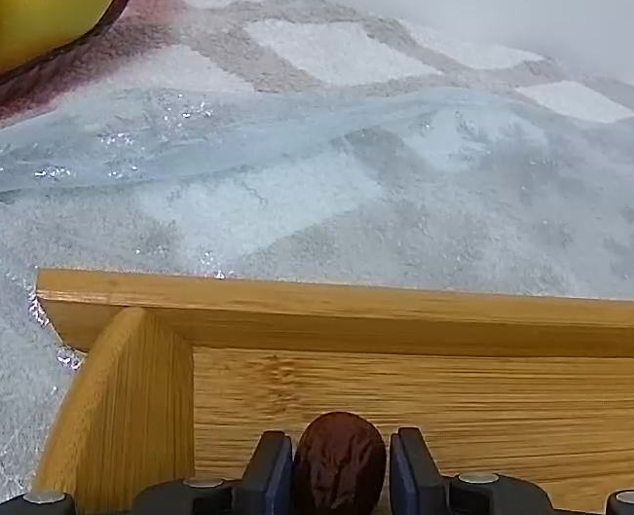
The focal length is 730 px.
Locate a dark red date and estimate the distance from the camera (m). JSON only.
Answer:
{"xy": [340, 480], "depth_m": 0.153}

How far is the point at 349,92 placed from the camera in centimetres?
35.6

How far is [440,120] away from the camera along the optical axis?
1.173 feet

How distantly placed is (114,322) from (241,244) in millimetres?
79

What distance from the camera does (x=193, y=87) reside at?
1.114 feet

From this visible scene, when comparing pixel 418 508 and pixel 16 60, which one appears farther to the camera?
pixel 16 60

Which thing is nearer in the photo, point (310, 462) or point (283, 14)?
point (310, 462)

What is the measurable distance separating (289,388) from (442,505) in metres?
0.096

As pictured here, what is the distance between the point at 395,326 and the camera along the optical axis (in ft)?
0.676

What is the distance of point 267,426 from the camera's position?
0.187m

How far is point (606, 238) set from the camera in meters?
0.304

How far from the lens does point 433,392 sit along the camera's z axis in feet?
0.672

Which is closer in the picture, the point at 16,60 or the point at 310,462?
the point at 310,462

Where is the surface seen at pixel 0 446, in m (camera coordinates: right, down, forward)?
(-0.083, 0.049, 0.173)

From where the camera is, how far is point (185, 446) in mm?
176

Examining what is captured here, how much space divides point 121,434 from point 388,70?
11.94 inches

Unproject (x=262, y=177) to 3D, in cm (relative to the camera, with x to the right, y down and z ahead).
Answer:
(-2.1, -3.1, 28.1)

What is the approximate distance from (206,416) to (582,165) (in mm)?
251
